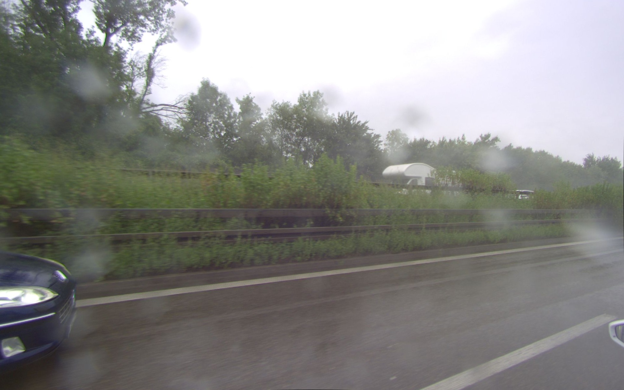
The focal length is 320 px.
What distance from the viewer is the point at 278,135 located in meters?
37.5

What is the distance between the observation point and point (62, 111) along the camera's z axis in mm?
24052

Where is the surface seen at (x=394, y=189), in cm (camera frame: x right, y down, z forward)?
(284, -27, 1142)

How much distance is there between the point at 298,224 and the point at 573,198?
51.4 feet

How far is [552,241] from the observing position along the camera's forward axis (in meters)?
12.7

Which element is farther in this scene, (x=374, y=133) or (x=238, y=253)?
(x=374, y=133)

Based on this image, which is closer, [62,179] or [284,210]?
[62,179]

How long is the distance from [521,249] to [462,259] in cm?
183

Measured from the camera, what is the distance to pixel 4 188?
488 cm

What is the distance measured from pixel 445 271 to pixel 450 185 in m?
5.10

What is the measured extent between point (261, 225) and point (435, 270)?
5.45 meters

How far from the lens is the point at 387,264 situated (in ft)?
27.6

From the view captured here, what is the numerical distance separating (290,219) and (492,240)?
24.6 feet

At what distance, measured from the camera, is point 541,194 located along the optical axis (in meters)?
13.7

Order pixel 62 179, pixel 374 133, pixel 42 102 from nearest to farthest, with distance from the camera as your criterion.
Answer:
pixel 62 179
pixel 42 102
pixel 374 133

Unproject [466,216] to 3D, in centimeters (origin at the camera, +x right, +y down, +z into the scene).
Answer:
(545, 67, 1150)

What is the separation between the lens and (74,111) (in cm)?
2665

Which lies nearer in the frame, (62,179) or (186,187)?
(62,179)

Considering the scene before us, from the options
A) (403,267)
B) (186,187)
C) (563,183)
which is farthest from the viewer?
(563,183)

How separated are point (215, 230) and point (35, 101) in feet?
98.9

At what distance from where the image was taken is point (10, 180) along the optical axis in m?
4.97

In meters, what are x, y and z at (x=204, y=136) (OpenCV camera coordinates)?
(-11.18, -5.93, 32.63)

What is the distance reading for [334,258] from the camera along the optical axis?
7.61 m
